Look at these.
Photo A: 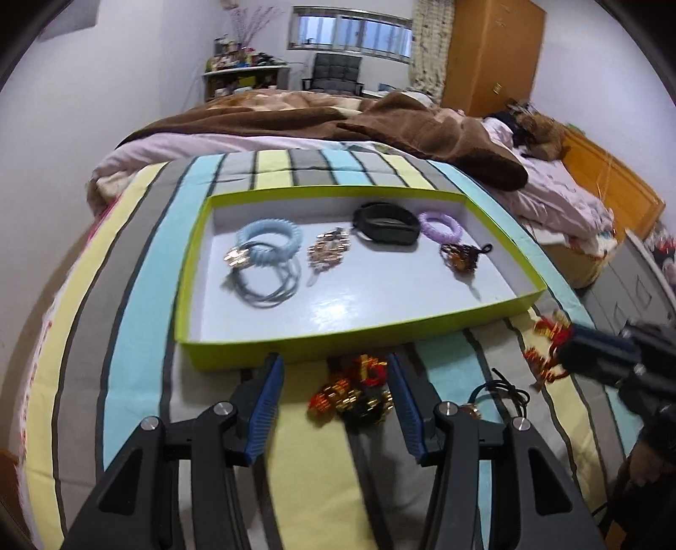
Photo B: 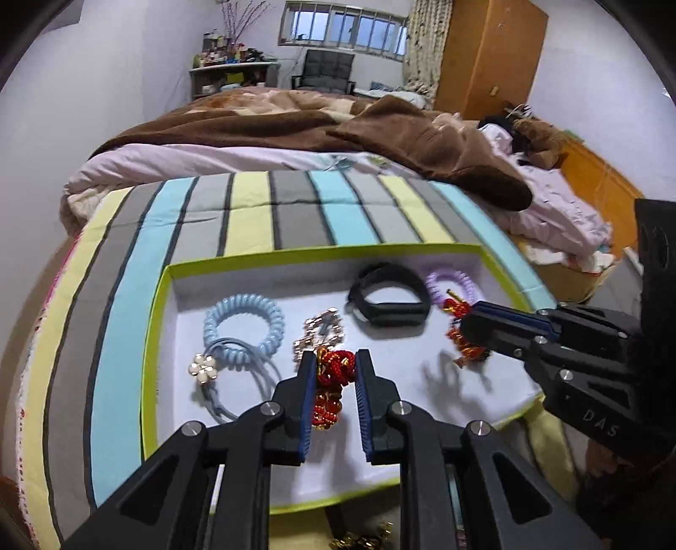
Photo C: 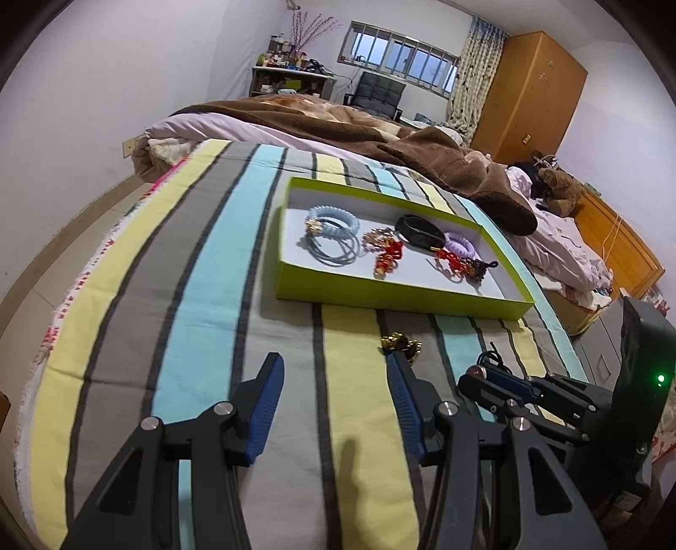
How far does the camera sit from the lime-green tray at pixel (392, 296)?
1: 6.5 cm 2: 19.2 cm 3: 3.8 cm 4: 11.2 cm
2
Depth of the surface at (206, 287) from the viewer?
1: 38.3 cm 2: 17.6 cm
2
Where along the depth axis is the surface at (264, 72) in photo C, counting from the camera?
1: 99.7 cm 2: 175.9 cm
2
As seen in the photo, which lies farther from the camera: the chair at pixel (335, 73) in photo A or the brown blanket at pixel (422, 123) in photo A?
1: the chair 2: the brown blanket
1
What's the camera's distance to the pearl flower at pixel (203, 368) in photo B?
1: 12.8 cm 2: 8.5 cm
1
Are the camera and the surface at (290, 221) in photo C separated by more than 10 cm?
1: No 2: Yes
2
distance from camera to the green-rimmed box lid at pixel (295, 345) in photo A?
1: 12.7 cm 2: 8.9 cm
1
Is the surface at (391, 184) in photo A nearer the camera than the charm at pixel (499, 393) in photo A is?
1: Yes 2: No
2
